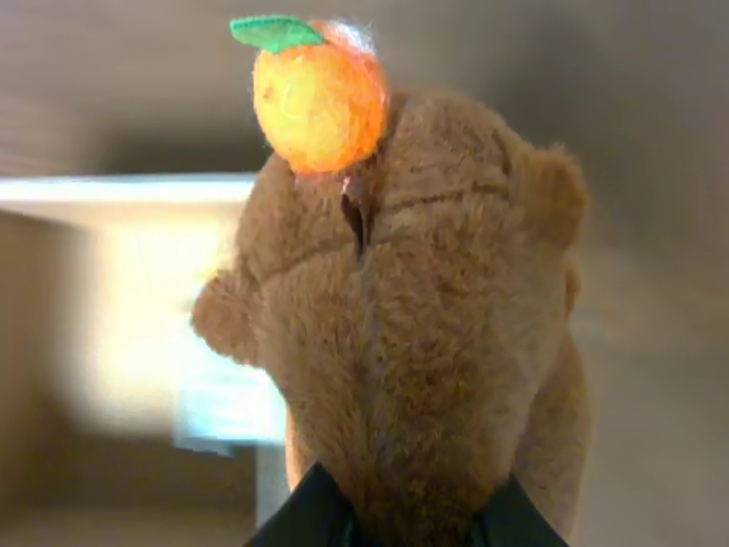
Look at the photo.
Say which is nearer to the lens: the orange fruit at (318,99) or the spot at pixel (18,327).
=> The orange fruit at (318,99).
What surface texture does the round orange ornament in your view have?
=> Fuzzy, like felt
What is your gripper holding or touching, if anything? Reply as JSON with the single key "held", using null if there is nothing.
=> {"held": "brown plush toy"}
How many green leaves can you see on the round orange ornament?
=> One leaf
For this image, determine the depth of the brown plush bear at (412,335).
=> Roughly 7.2 cm.
